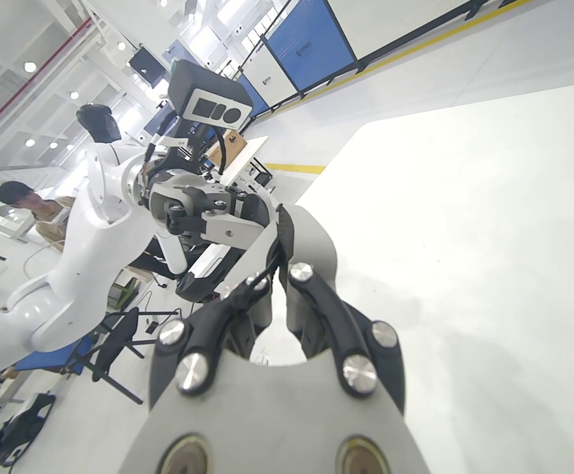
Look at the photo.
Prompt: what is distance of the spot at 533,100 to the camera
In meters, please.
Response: Around 0.322 m.

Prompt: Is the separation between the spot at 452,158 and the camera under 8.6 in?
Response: No

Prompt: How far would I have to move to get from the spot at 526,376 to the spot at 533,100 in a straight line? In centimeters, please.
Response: That's roughly 39.0 cm.

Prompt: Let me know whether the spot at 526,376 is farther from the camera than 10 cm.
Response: Yes

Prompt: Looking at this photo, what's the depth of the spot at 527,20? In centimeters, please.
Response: 123.2 cm or so.

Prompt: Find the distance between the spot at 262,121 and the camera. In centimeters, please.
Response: 449.6 cm or so.

